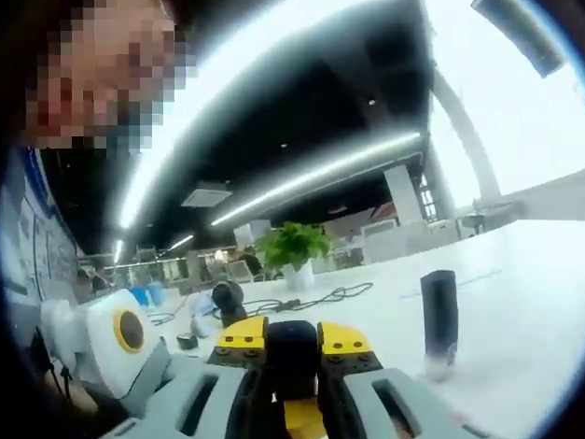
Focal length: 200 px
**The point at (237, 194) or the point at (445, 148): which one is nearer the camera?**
The point at (445, 148) is the nearer one.

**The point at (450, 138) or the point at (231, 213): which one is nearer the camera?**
The point at (450, 138) is the nearer one.

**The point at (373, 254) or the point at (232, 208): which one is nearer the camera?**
The point at (373, 254) is the nearer one.

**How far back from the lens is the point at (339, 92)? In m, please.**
The camera is 2.22 m from the point at (339, 92).

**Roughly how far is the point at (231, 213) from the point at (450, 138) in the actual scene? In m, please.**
Somewhere around 4.90 m.

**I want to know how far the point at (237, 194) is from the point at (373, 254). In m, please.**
roughly 3.65 m

